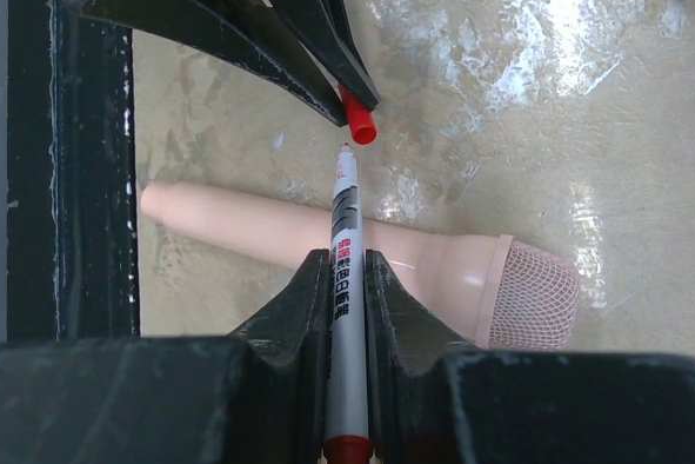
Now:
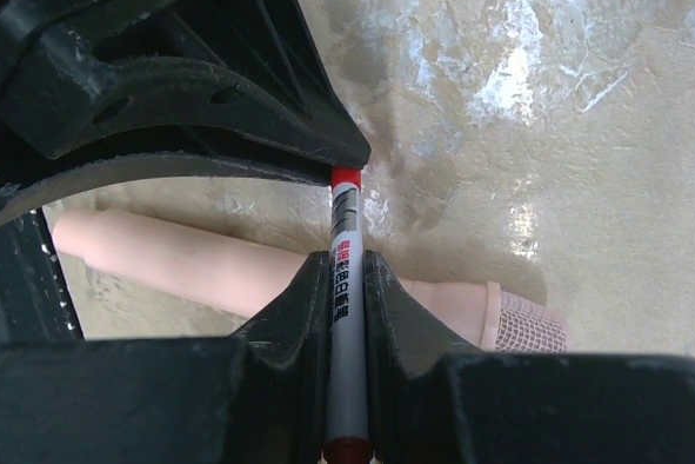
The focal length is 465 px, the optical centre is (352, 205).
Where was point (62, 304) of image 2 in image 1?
[130, 277]
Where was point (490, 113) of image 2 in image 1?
[506, 99]
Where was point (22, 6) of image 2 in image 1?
out of view
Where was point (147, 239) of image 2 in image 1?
[214, 198]
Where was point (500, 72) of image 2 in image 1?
[512, 66]
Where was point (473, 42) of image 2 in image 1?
[490, 45]
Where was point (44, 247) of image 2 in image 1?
[129, 224]
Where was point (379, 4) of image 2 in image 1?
[417, 22]
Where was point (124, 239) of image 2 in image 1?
[196, 197]
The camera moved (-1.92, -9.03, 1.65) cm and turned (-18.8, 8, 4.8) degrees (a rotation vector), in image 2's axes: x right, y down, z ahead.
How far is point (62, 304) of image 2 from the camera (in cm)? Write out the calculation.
Same point in image 1: (130, 277)
Lens distortion: small
With the camera's turn undone = (130, 277) rotated by (18.8, -8, -4.8) degrees = (46, 145)
Shift in y = 145 - 304 = -159 px
Pixels from centre = 145 - 205 = -60 px
Depth = (focal length × move down - pixels from centre × move ahead) / shift = (465 × (-9.03) - (-60) × 1.65) / (-159) = (-4198.95 - (-99)) / (-159) = -4099.95 / (-159) = 25.8 cm
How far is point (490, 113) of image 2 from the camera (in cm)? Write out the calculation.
Same point in image 1: (506, 99)
Lens distortion: small
With the camera's turn undone = (506, 99) rotated by (18.8, -8, -4.8) degrees = (436, -86)
Shift in y = -86 - 113 = -199 px
Pixels from centre = -86 - 205 = -291 px
Depth = (focal length × move down - pixels from centre × move ahead) / shift = (465 × (-9.03) - (-291) × 1.65) / (-199) = (-4198.95 - (-480.15)) / (-199) = -3718.8 / (-199) = 18.7 cm
